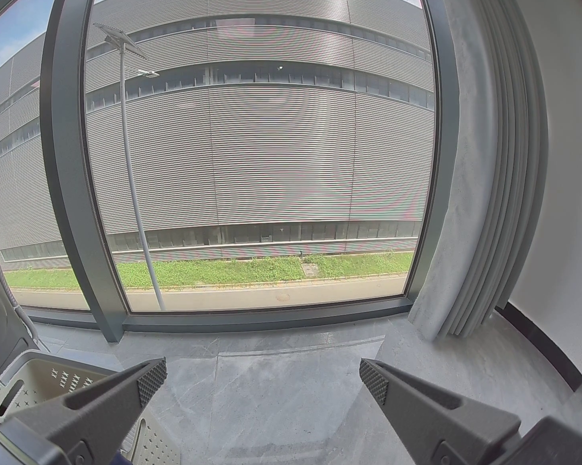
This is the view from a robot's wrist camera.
Question: Which one's further back, the point at (80,366) or the point at (125,364)? Use a full sentence.
Answer: When the point at (80,366) and the point at (125,364) are compared by camera distance, the farther is the point at (125,364).

Question: In this picture, how far from the camera is the point at (152,150)? Roughly is fine. Use a full sentence.
Answer: The camera is separated from the point at (152,150) by 611 millimetres.

Question: Is the gap between the camera and the point at (336,262) smaller than 500 millimetres? Answer yes or no.
Answer: No

Question: Quick sanity check: the point at (251,368) more than 300 millimetres out from the camera? Answer yes or no.
Answer: Yes

Question: i need the depth for the point at (104,106)
Roughly is fine. Use a full sentence.
Answer: The depth of the point at (104,106) is 509 millimetres.

Question: Camera distance of the point at (320,252)? Roughly is fine. Use a full sentence.
Answer: From where the picture was taken, the point at (320,252) is about 887 millimetres away.

